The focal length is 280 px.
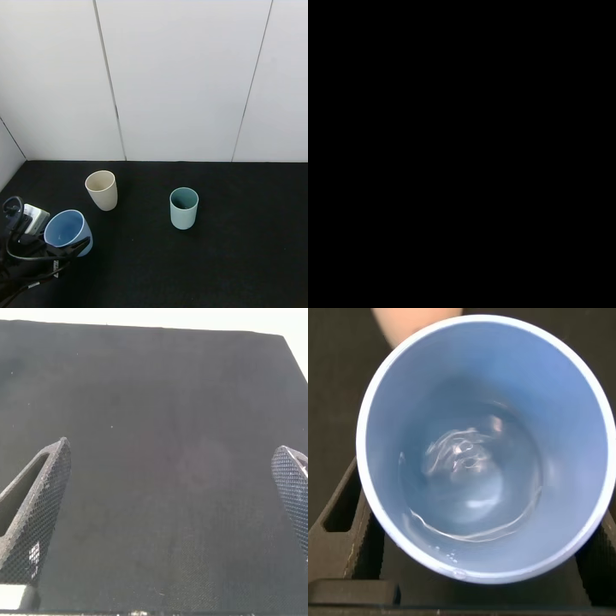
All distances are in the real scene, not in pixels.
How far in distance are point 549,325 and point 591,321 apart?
1.63 inches

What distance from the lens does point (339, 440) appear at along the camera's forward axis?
0.222m

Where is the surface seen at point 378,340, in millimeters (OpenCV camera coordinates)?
(-80, -116, 260)

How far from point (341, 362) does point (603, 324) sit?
0.251 meters

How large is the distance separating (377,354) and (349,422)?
74mm

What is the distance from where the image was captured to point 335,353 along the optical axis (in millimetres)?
255

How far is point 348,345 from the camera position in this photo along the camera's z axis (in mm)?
258

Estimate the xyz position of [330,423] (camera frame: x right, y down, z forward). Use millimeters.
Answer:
(-111, -32, 228)

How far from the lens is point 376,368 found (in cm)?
25.0

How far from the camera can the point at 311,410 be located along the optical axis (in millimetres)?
232

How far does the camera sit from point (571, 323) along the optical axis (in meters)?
0.268

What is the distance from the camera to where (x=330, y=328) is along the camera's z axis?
0.870 feet

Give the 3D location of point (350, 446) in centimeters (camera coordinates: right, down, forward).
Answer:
(-9.1, -1.3, 22.1)

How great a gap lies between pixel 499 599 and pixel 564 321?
25.3cm

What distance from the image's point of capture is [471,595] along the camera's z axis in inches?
7.16

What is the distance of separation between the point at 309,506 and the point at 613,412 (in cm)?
25.3

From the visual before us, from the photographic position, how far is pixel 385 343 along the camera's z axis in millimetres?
259
